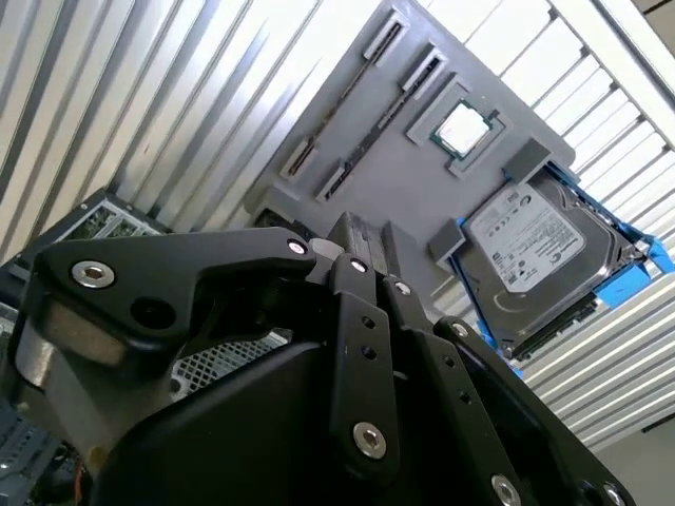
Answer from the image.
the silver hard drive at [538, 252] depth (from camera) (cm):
29
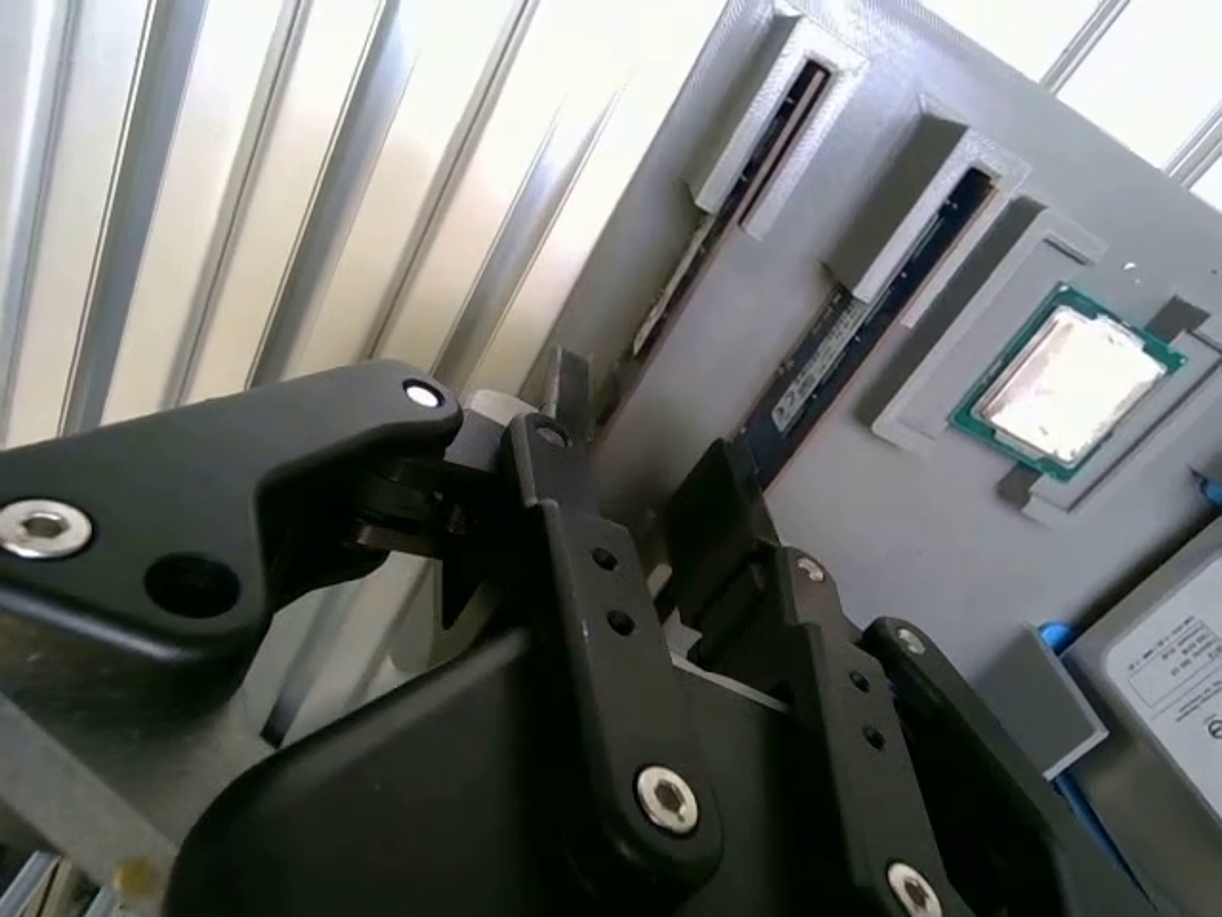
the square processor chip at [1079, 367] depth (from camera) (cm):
16
